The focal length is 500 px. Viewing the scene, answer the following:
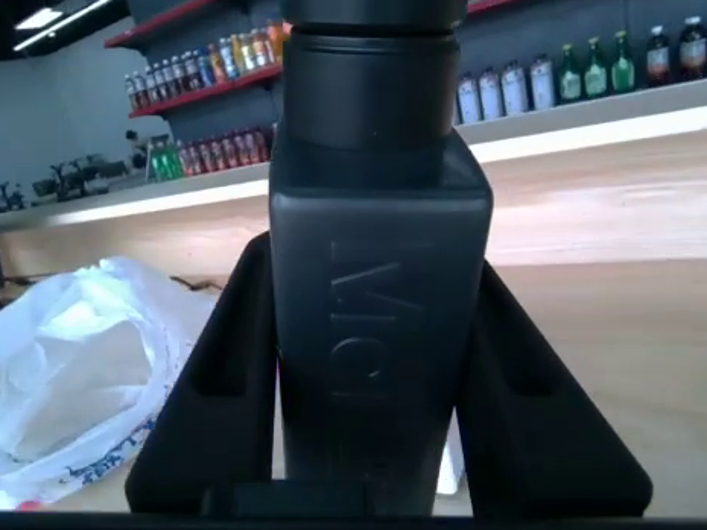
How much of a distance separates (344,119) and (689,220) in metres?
0.553

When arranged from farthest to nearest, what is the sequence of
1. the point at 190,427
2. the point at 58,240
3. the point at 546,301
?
the point at 58,240
the point at 546,301
the point at 190,427

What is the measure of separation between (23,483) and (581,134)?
0.546 meters

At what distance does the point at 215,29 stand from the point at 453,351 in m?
2.820

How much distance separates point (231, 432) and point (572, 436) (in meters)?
0.048

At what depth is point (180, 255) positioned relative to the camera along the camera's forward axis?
90.3cm

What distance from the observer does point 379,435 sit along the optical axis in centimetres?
9.8

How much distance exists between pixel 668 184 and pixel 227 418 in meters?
0.559

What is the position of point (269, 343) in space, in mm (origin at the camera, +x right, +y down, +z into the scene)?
(-15, 15, 90)

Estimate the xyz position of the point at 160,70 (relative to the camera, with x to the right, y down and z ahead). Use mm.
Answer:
(-896, -904, 2252)

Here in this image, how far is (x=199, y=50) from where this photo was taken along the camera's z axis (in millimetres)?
2227

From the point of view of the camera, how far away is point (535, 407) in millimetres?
77

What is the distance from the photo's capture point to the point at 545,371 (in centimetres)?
8.5

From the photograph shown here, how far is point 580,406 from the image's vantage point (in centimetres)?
7.7

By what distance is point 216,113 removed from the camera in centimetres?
264.5

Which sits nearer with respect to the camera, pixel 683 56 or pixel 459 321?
pixel 459 321

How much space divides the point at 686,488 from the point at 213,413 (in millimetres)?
335

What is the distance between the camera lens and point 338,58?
0.249 feet

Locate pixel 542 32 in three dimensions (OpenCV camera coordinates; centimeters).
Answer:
(70.5, -87.2, 189.7)

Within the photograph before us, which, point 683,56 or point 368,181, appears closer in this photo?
point 368,181

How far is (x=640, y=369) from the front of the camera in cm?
40.3

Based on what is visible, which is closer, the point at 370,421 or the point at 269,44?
the point at 370,421

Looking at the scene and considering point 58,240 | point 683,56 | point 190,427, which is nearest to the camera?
point 190,427
